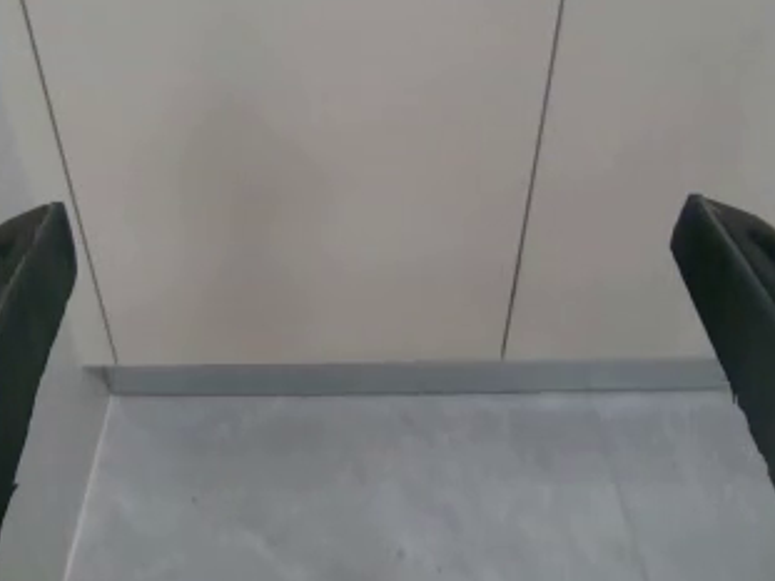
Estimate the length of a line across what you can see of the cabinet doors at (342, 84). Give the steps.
Physical size: about 39.6 cm
Edges: (48, 84), (544, 84)
Size in the image = 544 - 48 = 496 px
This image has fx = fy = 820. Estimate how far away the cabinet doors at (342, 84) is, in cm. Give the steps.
Depth = focal length * physical size / size in the image = 820 * 39.6 / 496 = 65.5 cm
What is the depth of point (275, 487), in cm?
86.4
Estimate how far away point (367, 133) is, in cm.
68.1
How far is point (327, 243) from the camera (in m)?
0.754
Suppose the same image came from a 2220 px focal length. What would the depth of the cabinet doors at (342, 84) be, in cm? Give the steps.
Depth = focal length * physical size / size in the image = 2220 * 39.6 / 496 = 177.2 cm
